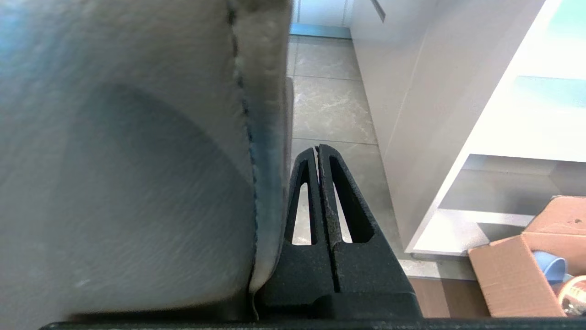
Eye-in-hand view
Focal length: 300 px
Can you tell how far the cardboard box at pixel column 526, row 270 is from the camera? approximately 675 millimetres
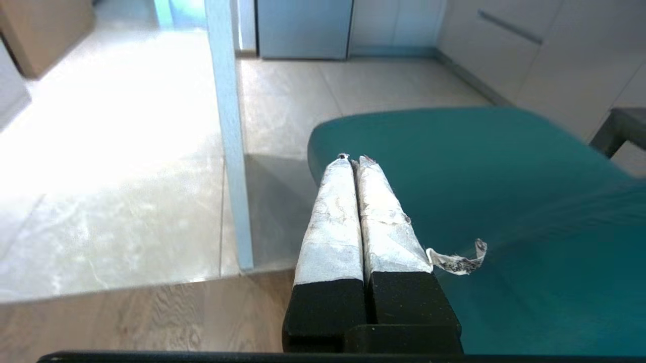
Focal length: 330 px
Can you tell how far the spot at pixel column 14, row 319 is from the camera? approximately 815 millimetres
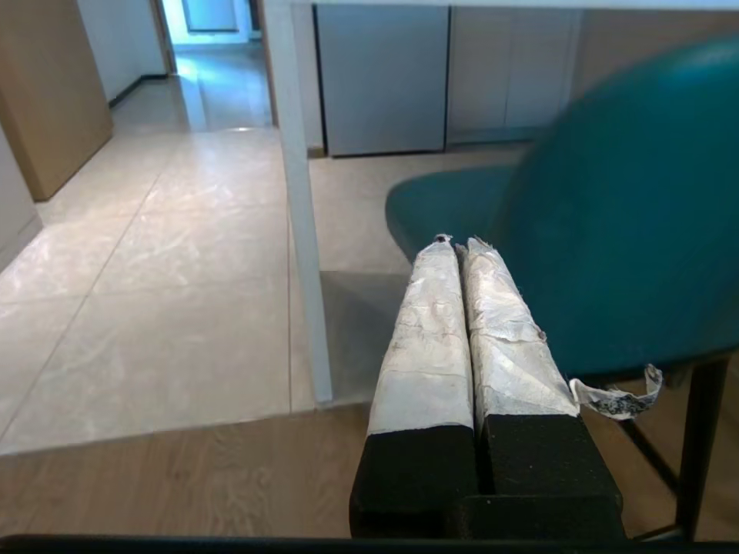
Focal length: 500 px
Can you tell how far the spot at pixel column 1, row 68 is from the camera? approximately 2054 millimetres
